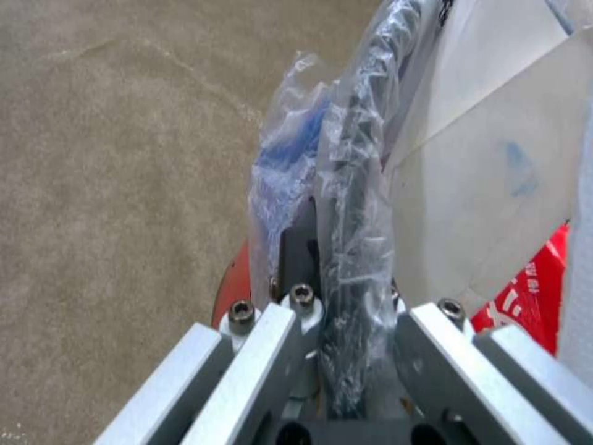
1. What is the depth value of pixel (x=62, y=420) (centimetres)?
Around 38.6 cm.
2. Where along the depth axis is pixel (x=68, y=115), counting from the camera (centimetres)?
Around 60.4 cm.
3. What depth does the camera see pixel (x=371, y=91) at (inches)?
Depth: 4.3 in.
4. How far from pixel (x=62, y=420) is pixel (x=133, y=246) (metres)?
Estimated: 0.207 m.
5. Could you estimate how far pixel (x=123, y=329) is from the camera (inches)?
It's roughly 17.8 in from the lens.
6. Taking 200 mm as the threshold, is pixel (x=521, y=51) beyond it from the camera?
No
